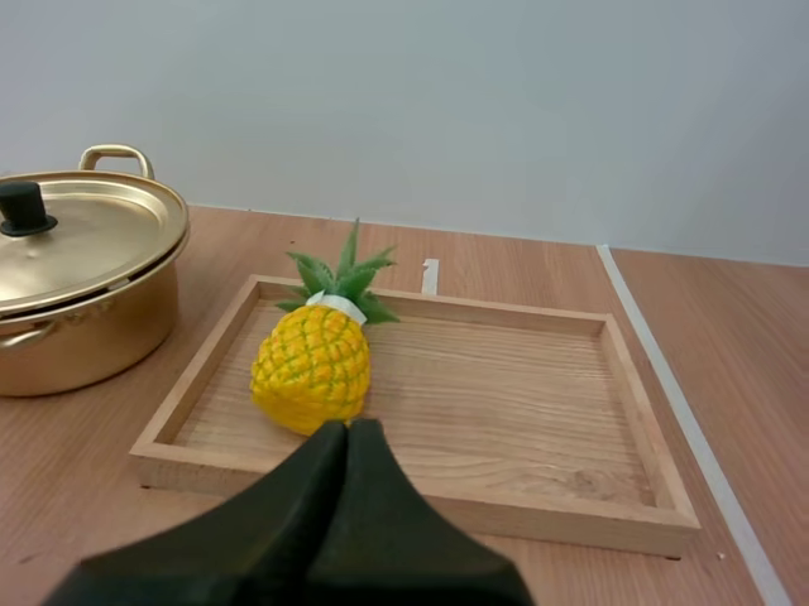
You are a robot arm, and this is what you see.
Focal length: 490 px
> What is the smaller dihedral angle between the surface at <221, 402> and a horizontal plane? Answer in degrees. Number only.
2
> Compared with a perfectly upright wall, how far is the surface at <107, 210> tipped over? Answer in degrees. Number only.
81
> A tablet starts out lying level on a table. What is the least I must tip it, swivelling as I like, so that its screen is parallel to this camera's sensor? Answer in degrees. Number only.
55
